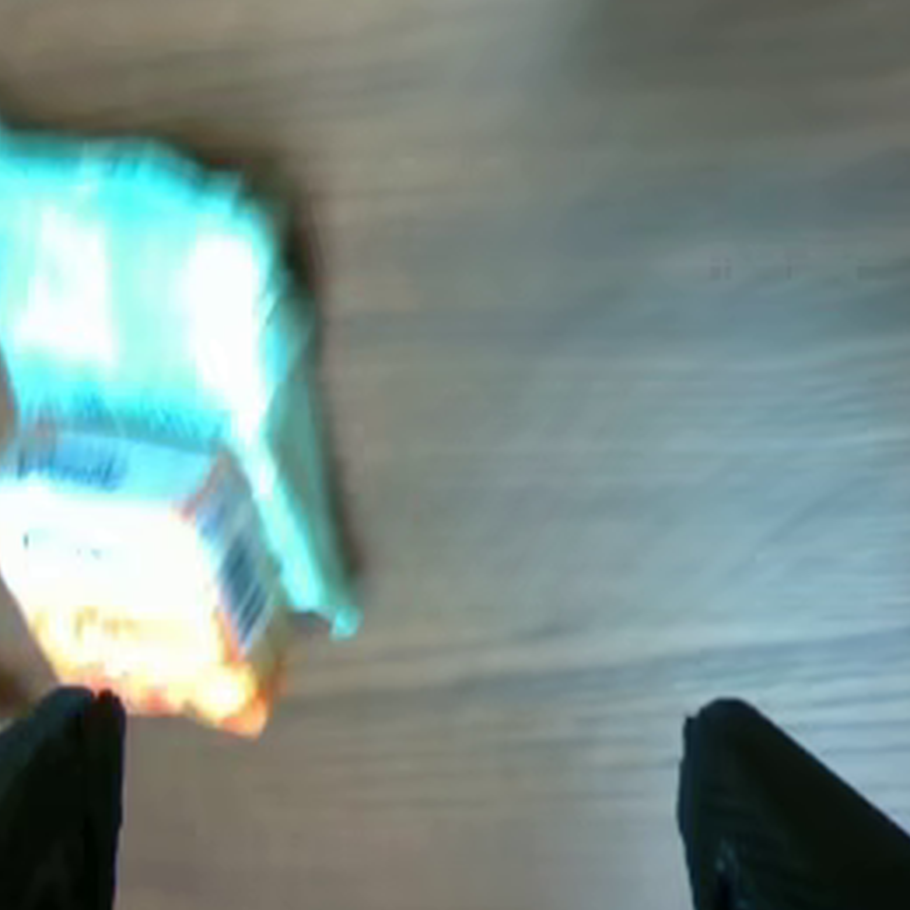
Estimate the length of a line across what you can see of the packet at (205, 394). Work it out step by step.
Physical size ~ 6.6 cm
Endpoints: (19, 425), (309, 377)
Size in the image = sqrt((309 - 19)**2 + (425 - 377)**2) = 294 px
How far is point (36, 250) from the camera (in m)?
0.230
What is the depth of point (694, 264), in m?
0.222
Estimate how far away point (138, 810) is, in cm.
36.2
